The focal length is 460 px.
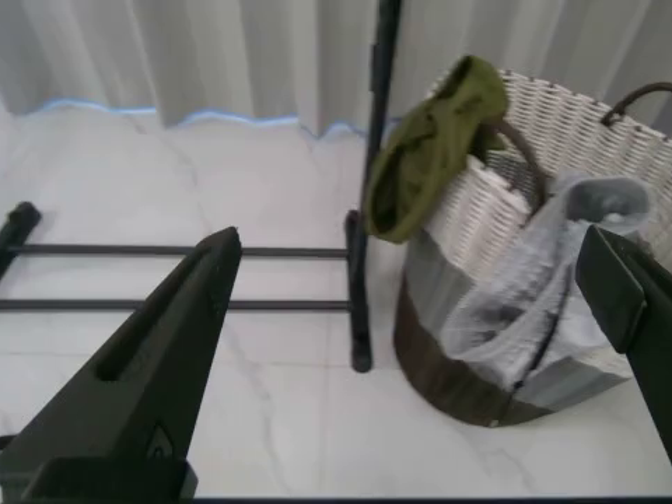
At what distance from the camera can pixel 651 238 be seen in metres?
0.609

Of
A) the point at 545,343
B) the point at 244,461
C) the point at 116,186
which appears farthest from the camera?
the point at 116,186

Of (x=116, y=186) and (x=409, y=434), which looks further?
(x=116, y=186)

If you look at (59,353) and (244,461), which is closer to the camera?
(244,461)

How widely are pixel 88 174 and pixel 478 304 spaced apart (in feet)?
3.390

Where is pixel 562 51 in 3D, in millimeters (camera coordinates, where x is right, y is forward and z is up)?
(592, 1129, 527)

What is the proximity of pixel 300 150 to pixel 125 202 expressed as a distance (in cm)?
45.8

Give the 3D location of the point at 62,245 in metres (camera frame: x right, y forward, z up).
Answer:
(-0.555, 0.967, 0.013)

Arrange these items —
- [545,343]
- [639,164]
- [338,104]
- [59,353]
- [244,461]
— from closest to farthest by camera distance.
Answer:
[545,343], [639,164], [244,461], [59,353], [338,104]

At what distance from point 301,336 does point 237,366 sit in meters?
0.126

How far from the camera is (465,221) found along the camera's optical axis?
521mm

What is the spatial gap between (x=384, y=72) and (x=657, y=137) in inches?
15.21

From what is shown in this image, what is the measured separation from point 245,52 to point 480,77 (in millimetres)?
925

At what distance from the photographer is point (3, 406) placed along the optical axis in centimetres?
75.1

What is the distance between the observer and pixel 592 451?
737mm

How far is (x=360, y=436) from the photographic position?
74.1 centimetres

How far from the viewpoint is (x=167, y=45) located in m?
1.209

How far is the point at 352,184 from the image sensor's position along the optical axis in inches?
46.38

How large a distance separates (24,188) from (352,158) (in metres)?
0.783

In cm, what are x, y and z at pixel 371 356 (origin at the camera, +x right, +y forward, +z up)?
(6.6, 82.2, -19.0)

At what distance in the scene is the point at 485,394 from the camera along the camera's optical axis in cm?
66.5

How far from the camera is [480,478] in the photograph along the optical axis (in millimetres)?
704
